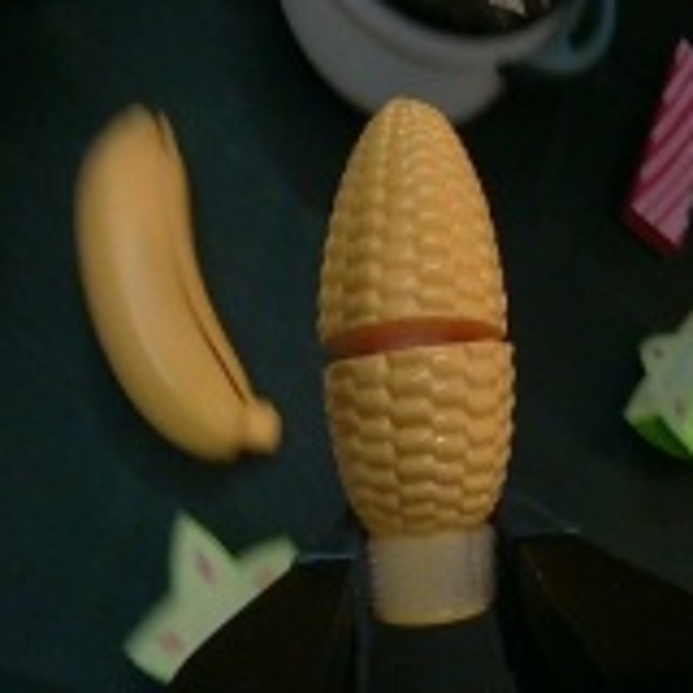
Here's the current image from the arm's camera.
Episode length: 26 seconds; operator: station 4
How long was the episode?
The episode was 26 seconds long.
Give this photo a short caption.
Toy food on a dark surface
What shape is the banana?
Long and curved
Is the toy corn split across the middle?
Yes, there is a gap across the middle of the corn.
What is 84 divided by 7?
12
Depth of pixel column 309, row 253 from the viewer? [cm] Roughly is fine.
27
